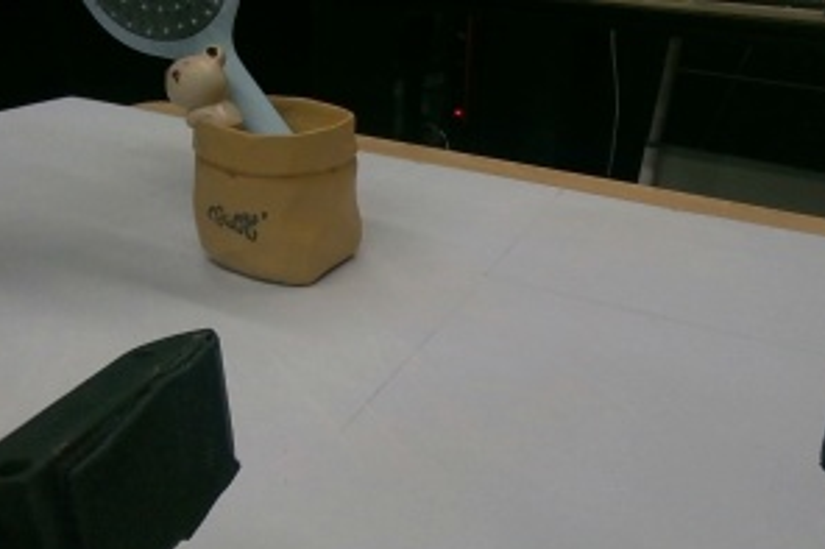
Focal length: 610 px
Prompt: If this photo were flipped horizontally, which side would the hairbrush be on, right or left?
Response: right

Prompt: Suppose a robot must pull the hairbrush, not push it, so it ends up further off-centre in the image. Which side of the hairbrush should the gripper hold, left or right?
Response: left

